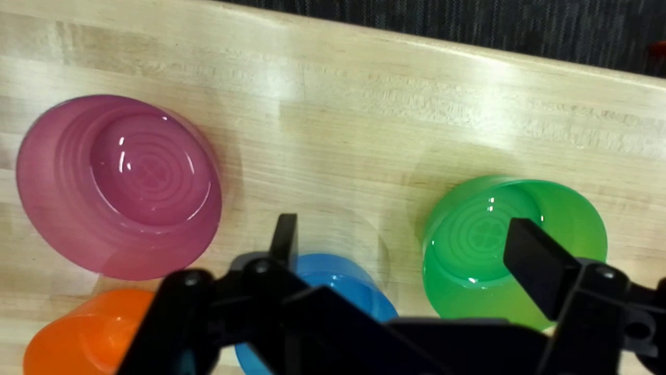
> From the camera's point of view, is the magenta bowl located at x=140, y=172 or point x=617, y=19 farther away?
Between point x=617, y=19 and the magenta bowl located at x=140, y=172, the greater distance from the camera belongs to point x=617, y=19.
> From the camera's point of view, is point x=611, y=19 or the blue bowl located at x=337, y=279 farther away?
Between the blue bowl located at x=337, y=279 and point x=611, y=19, the greater distance from the camera belongs to point x=611, y=19.
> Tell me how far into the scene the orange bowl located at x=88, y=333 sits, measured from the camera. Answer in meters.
From the viewpoint of this photo, the orange bowl located at x=88, y=333 is 0.306 m away.
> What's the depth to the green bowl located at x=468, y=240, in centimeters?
The range from the camera to the green bowl located at x=468, y=240 is 29.2 cm.
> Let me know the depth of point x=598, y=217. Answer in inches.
Point x=598, y=217 sits 9.4 in from the camera.
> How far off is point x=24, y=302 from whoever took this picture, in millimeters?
The distance between the lens and point x=24, y=302 is 309 mm.
